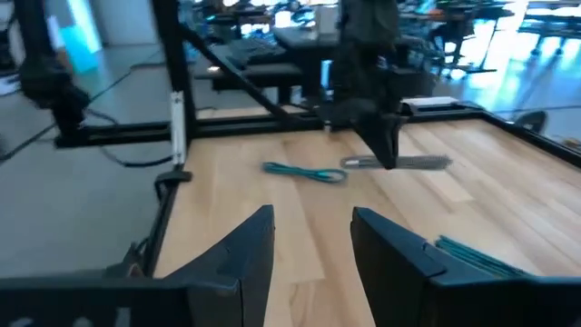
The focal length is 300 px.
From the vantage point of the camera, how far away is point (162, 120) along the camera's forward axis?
0.68m

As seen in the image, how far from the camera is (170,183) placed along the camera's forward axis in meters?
0.49

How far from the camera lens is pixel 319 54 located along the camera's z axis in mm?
899

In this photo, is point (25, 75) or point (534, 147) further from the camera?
point (534, 147)

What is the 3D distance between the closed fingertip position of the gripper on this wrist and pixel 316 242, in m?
0.28

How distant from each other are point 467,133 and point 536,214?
0.29 metres

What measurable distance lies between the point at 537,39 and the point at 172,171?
555.3 cm

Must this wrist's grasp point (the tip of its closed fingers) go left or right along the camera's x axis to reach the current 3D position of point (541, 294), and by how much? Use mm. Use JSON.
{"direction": "right", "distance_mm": 21}

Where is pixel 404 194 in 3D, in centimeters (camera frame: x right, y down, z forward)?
(18.3, 4.8, 46.8)

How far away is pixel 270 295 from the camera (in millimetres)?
311

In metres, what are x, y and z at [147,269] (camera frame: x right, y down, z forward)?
(-0.164, 0.121, 0.338)

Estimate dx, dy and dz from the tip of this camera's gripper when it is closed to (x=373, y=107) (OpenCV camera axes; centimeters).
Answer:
(9.9, -9.3, 27.3)

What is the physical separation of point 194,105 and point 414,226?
48.0 cm

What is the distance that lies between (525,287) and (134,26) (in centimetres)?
583.5

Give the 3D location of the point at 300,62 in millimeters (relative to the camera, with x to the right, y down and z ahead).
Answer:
(34, -332, 950)

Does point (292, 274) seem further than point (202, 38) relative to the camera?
No

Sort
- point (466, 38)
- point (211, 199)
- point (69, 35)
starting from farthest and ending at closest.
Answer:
point (466, 38)
point (69, 35)
point (211, 199)

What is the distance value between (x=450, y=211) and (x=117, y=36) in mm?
5767

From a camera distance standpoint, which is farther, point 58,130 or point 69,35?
point 69,35

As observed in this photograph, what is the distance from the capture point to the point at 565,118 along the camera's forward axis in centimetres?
290.8

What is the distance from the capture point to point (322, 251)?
0.36 m

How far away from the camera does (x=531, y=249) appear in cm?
36.7

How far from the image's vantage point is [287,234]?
391 mm

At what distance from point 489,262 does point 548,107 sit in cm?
396.5

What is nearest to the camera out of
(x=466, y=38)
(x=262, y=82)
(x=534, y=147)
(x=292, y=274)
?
(x=292, y=274)

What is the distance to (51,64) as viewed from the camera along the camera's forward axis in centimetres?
52.2

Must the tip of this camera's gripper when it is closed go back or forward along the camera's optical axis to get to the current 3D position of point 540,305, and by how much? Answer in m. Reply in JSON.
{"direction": "back", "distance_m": 0.073}
